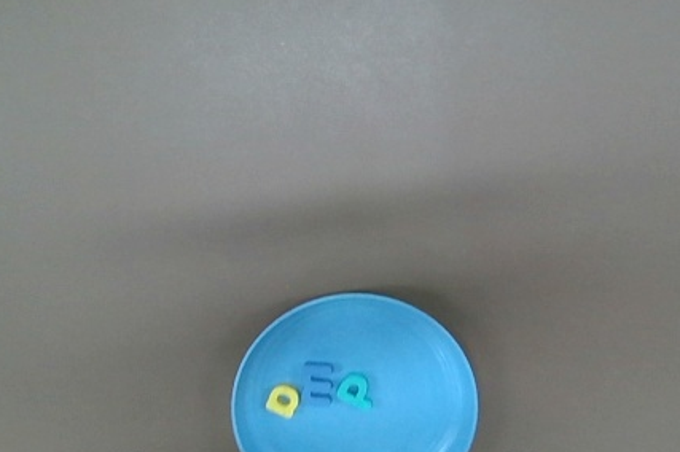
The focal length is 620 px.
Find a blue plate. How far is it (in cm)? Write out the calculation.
Location: (355, 397)
Edges: (231, 407), (476, 407)
Apparent size = 476 - 231 = 245 px
Physical size ≈ 19.6 cm
Distance from the camera = focal length × physical size / apparent size = 620 × 19.6 / 245 = 49.6 cm
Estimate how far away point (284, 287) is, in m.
0.50
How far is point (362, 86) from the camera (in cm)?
47.2
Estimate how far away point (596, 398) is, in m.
0.52
